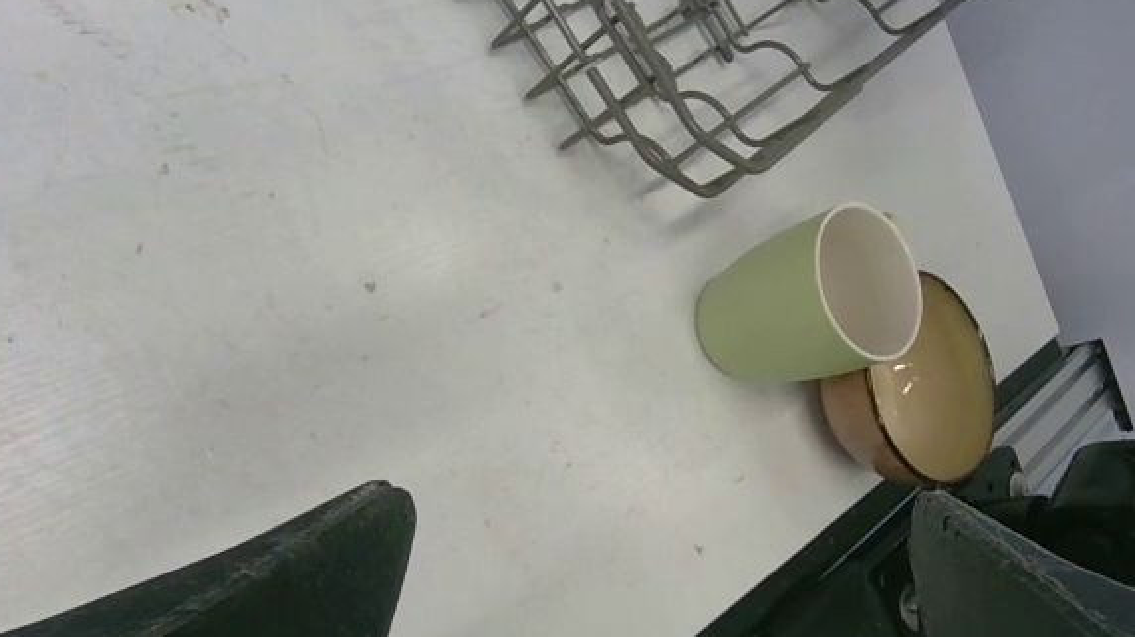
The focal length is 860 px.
Q: The pale green mug seen at (810, 310) less wide than 10 cm?
A: Yes
Q: What's the end-to-end length of the pale green mug seen at (810, 310)? Roughly is fine.
A: 12 cm
